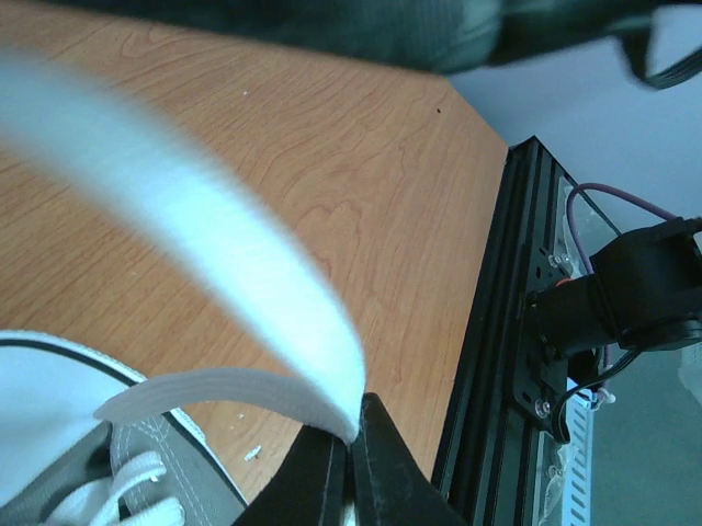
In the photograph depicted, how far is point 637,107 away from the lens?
0.54 meters

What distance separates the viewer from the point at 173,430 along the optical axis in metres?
0.17

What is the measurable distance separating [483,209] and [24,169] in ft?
1.28

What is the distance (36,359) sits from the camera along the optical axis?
0.15m

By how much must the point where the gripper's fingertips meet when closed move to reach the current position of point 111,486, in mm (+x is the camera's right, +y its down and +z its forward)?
(-79, 39, 46)

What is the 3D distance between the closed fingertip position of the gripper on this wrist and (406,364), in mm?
215

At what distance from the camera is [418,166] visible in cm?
41.1

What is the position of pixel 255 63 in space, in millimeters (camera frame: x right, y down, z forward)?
(-72, -159, 335)

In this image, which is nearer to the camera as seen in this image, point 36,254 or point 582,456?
point 36,254

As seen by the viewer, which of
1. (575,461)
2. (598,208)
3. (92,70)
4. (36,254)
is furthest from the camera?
(598,208)

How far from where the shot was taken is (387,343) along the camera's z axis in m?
0.30

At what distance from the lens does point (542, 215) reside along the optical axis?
0.52 meters

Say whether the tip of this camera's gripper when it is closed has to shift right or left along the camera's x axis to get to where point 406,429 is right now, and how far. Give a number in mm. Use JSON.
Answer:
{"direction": "right", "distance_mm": 38}

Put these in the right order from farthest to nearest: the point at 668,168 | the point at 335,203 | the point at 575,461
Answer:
1. the point at 668,168
2. the point at 575,461
3. the point at 335,203

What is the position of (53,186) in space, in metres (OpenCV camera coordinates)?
(-0.147, -0.039, 0.213)

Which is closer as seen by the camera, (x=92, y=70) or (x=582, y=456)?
(x=92, y=70)

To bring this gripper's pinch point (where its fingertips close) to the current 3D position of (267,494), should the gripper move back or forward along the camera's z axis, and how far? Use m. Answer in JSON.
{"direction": "back", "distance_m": 0.039}

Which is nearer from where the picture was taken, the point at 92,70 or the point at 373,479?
the point at 373,479

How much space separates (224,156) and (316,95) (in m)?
0.12

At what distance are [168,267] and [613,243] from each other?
0.33 metres

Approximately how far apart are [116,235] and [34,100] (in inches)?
3.36

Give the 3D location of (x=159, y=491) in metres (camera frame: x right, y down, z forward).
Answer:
(-0.065, 0.079, 0.148)

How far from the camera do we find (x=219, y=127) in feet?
0.95

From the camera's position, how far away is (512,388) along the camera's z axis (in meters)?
0.34

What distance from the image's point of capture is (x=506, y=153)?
54.0 cm

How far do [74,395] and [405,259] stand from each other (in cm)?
24.8

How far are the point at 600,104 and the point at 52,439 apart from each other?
0.65 meters
